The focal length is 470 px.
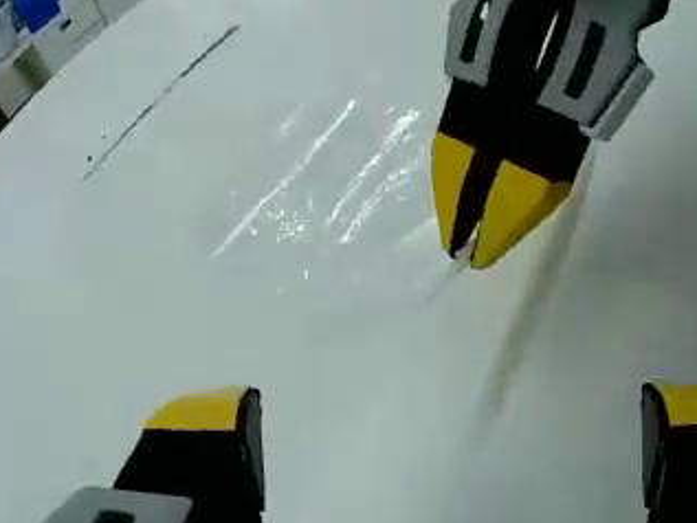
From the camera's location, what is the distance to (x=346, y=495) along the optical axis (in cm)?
20.0

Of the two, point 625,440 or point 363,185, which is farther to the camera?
point 363,185

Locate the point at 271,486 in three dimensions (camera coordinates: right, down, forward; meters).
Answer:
(-0.043, 0.114, 0.215)

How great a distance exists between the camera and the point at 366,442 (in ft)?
0.70

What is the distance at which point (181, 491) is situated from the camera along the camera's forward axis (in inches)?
3.03

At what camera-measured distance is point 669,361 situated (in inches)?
6.82

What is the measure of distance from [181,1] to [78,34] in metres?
1.70

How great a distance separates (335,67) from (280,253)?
0.21 meters

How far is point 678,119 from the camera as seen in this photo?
0.791ft

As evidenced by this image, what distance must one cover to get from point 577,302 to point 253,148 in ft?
0.92

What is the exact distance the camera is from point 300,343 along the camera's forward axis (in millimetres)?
256

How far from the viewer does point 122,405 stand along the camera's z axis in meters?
0.28

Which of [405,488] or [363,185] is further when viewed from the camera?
[363,185]

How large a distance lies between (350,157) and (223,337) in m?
0.15

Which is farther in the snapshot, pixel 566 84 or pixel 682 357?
pixel 682 357

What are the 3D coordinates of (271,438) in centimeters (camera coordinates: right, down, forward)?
(-4.3, 9.3, 23.0)

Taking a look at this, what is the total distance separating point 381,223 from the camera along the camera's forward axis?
284mm
